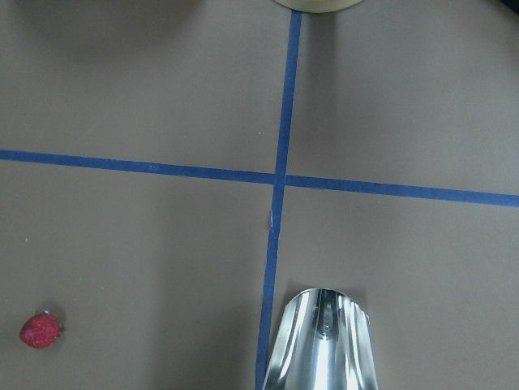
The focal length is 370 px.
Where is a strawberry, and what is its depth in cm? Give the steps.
Pixel: (40, 331)
Edges: (30, 318), (54, 342)
Size in pixels = sqrt((54 - 30)^2 + (342 - 318)^2) = 34 px
Physical size: about 3.1 cm
Distance = focal length * physical size / size in pixels = 370 * 3.1 / 34 = 33.7 cm
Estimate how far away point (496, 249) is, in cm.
32.2
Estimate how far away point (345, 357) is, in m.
0.313
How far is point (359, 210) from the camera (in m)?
0.334
